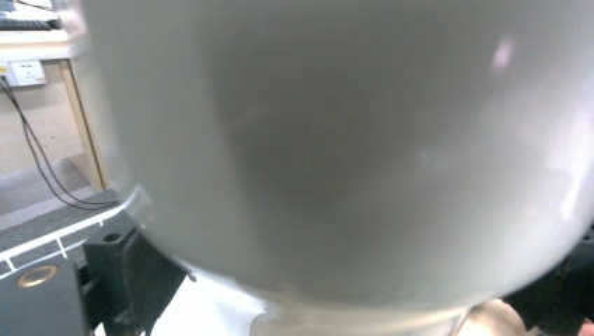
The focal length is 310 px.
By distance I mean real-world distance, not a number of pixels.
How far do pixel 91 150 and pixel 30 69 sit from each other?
0.394m

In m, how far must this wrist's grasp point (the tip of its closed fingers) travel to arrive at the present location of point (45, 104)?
1.503

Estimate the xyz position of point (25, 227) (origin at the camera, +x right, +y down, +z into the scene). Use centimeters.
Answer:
(-113.0, 24.7, 125.6)

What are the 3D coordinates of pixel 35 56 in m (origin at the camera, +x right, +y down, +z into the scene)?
(-0.955, -0.408, 1.102)

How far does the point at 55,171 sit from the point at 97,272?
5.814ft

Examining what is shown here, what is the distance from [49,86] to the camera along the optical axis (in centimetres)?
118.2

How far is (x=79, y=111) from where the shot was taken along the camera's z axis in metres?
1.286

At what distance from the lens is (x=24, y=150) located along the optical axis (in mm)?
1216

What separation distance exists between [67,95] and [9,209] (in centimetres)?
59.5

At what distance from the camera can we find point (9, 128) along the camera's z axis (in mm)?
1143

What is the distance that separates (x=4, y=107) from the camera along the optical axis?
110.9 cm

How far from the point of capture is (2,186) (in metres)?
1.390

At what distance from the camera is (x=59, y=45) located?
3.758 ft

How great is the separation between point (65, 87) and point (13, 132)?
24.9 centimetres

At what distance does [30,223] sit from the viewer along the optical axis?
127.9 centimetres

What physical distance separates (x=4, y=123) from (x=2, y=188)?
17.73 inches

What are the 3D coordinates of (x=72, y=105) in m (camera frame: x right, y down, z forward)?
(-0.947, -0.264, 1.268)

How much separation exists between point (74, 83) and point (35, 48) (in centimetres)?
17.6

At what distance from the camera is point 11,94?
1.100 metres
